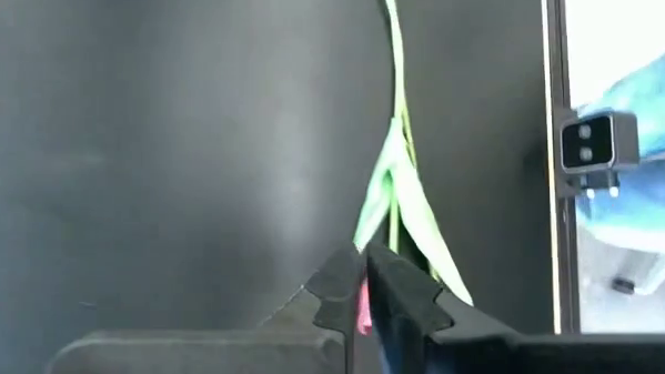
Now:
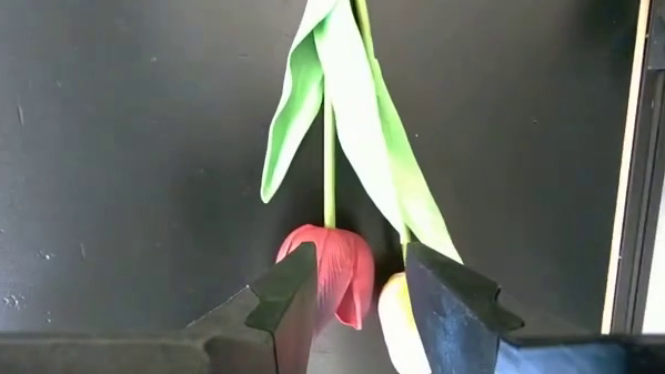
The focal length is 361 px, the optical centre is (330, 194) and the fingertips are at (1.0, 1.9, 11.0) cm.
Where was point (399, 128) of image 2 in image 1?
[432, 217]
